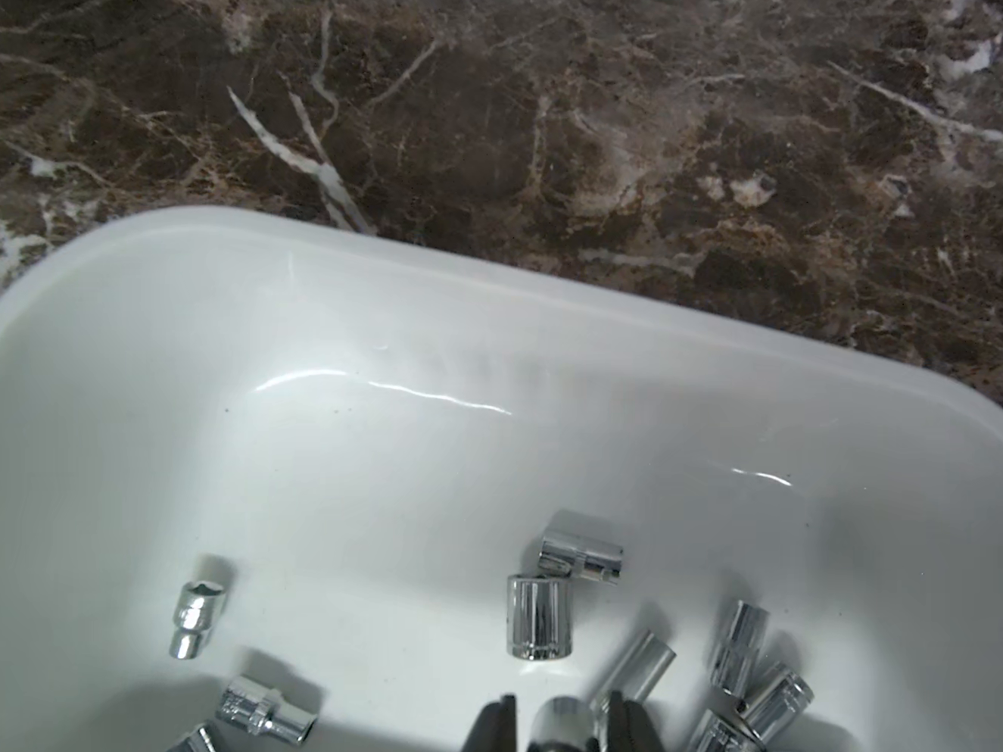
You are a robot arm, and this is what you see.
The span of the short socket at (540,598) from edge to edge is 20 mm.
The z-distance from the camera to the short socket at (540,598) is 156 mm.
